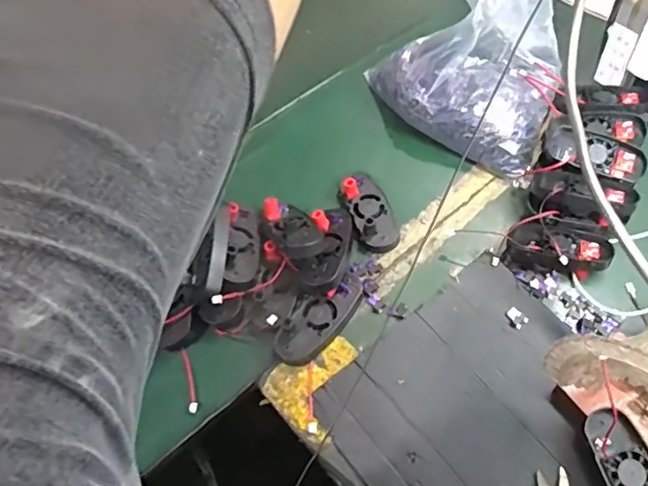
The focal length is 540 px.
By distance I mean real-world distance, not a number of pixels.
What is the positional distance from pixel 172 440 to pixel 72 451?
44.9 centimetres

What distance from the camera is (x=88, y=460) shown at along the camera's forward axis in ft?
0.52

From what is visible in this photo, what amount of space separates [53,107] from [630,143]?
61.9 centimetres

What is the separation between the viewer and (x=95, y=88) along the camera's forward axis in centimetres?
16.1

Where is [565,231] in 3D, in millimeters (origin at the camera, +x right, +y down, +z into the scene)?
(282, -13, 589)

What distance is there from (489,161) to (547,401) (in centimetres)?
29.8

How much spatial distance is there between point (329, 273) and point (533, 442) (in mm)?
268

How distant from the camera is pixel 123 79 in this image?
0.539ft

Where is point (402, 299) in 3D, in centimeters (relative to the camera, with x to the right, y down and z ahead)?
(9.3, 6.3, 59.9)

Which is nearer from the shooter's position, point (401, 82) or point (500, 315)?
point (500, 315)

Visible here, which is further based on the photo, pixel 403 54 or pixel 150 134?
pixel 403 54

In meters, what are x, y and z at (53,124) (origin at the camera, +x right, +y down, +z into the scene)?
(-0.067, -0.031, 0.154)

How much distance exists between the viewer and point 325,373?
1.876 feet

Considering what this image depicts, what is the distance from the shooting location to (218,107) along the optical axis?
0.18 metres

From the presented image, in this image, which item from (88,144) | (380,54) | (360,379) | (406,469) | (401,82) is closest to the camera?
(88,144)

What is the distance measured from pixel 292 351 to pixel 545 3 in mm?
511

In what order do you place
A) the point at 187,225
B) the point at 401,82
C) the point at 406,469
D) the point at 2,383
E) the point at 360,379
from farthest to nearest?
1. the point at 401,82
2. the point at 360,379
3. the point at 406,469
4. the point at 187,225
5. the point at 2,383

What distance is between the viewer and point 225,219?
23.93 inches

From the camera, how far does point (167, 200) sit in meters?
0.18

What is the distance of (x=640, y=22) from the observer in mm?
561

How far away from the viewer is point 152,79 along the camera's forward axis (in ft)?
0.55

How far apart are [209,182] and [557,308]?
0.48 m

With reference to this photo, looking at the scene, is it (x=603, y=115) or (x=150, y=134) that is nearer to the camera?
(x=150, y=134)
